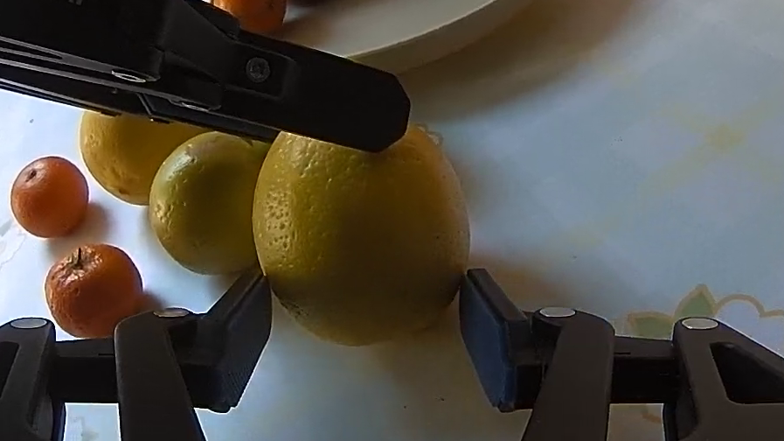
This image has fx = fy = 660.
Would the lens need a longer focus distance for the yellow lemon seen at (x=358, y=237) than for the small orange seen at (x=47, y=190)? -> no
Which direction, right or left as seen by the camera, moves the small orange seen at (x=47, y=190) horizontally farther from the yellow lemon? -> left
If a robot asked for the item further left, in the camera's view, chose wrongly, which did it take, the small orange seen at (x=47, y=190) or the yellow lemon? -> the yellow lemon
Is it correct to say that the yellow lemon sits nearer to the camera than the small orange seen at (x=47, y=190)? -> yes
